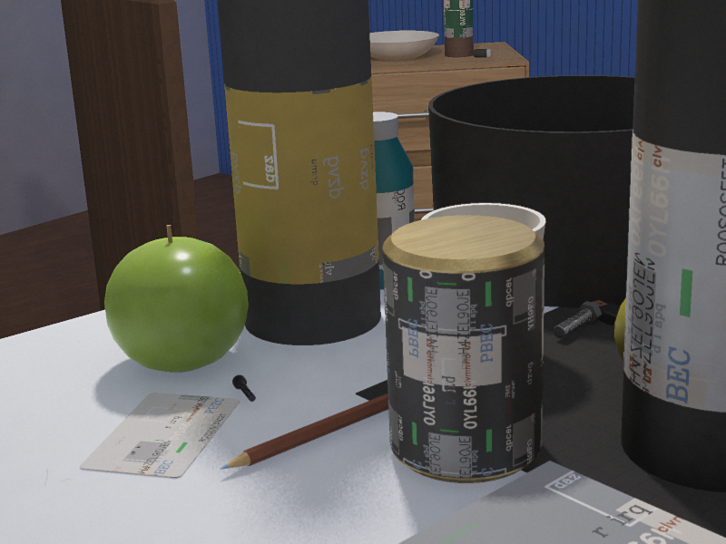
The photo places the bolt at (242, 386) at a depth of 0.623 metres.
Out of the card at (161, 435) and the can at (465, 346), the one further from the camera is the card.
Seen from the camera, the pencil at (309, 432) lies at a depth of 0.565 metres.
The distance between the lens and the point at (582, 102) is 0.870 metres.
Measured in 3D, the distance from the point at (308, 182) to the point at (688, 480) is 0.271 metres.
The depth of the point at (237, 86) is 0.649 metres.
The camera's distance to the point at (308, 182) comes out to 0.653 metres.
